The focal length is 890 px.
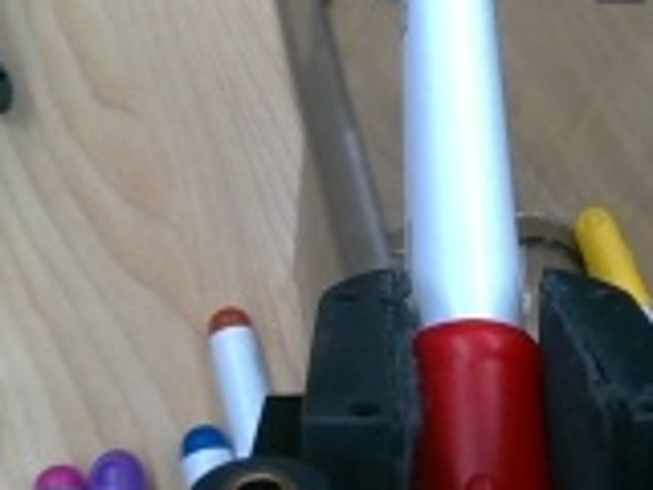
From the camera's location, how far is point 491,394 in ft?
0.31

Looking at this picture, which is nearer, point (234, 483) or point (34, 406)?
point (234, 483)

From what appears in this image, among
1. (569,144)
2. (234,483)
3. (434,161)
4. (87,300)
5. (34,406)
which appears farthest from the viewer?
(569,144)

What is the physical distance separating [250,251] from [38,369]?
8.3cm

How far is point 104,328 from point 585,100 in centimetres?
18.3

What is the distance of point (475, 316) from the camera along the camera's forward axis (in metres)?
0.10

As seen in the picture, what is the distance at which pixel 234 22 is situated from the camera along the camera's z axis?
389 millimetres

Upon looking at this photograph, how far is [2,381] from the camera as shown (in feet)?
0.93

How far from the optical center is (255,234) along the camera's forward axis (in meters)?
0.33

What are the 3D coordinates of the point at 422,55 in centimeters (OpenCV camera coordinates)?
(1.7, -3.3, 15.4)

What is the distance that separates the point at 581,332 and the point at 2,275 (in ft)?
0.84

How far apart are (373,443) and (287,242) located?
258 mm

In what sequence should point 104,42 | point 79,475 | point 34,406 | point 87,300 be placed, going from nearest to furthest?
point 79,475 → point 34,406 → point 87,300 → point 104,42

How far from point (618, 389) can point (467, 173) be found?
56 mm

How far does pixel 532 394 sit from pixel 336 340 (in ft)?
0.08

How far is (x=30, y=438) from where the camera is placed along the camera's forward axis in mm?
274

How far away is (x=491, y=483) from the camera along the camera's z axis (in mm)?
88

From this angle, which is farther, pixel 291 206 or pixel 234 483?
pixel 291 206

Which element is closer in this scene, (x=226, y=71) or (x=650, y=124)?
(x=650, y=124)

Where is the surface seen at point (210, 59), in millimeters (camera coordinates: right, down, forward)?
(-47, -76, 375)

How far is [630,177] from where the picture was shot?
32.7 centimetres

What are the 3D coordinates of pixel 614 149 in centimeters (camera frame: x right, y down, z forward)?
(10.7, -3.6, 32.4)

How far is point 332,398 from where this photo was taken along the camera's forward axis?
0.247ft
